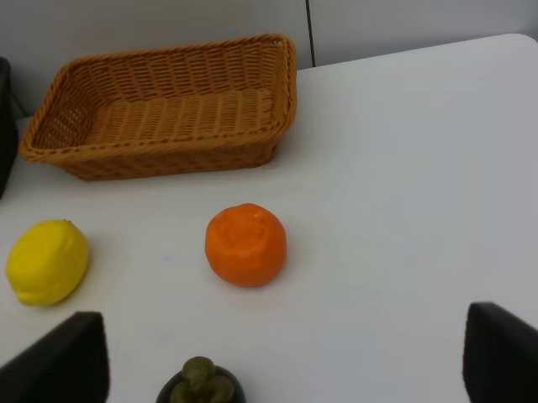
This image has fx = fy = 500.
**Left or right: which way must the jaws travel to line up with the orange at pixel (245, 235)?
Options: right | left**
left

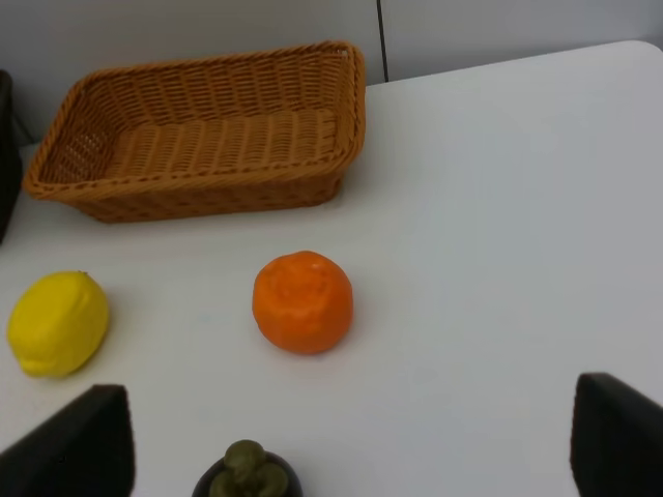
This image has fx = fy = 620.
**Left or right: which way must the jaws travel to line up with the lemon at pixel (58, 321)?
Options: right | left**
left

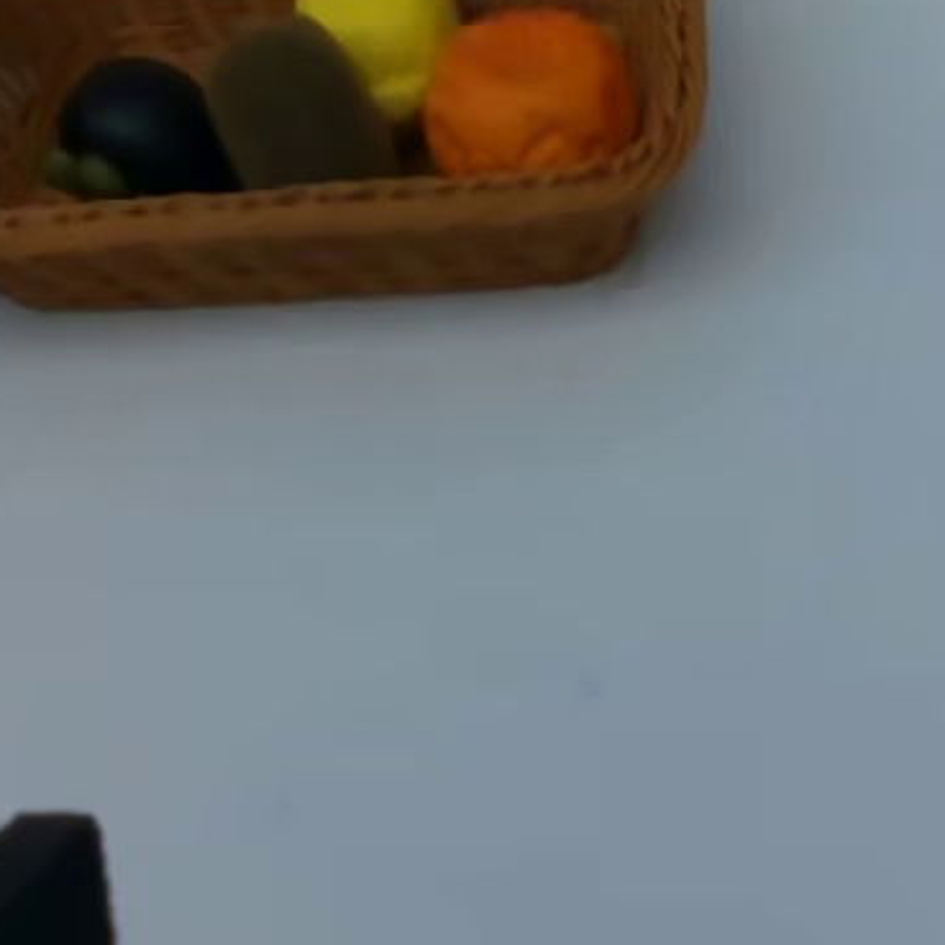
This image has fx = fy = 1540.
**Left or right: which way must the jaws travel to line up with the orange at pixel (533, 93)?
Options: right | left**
left

